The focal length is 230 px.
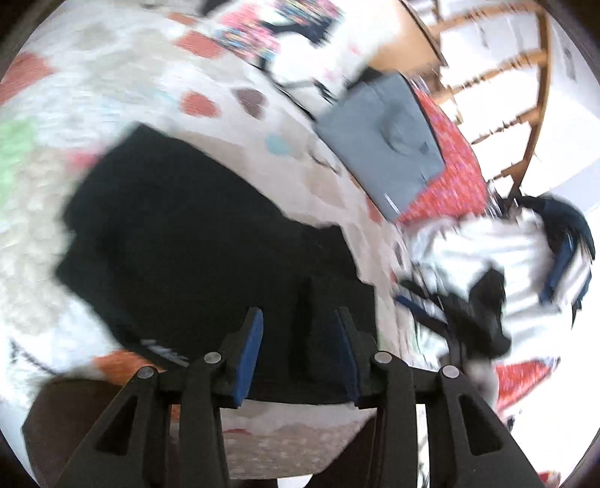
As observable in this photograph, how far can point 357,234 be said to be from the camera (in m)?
0.412

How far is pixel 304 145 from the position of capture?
1.255 ft

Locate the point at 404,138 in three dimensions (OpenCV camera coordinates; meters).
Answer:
(0.276, -0.295, 0.500)

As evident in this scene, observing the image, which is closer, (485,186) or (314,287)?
(314,287)

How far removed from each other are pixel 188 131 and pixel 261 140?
0.122m

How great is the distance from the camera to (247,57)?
31.8 cm

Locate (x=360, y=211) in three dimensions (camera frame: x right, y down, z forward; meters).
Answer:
(0.132, -0.087, 0.472)

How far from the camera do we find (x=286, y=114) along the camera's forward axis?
376mm

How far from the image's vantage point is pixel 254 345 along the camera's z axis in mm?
93

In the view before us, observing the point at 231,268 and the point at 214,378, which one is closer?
the point at 214,378

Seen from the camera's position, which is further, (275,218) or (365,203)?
(365,203)

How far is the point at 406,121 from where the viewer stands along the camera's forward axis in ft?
1.539

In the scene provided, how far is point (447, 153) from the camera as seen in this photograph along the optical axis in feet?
1.806

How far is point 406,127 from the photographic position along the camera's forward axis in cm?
48.2

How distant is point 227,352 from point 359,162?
534 mm

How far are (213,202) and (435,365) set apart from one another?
2.225 ft

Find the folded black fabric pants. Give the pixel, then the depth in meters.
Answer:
(210, 240), 0.162 meters

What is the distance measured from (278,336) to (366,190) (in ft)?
1.576
